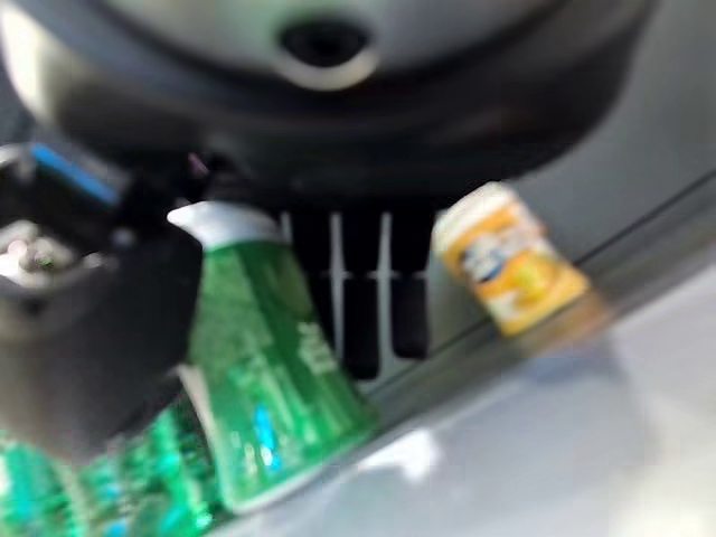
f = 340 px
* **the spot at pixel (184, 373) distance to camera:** 7.0 centimetres
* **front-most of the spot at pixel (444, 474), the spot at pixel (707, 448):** The spot at pixel (707, 448)
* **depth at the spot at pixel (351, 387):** 7.8 centimetres
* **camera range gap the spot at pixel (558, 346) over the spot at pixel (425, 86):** 5.9 centimetres
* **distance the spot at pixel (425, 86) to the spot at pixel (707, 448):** 9.4 centimetres
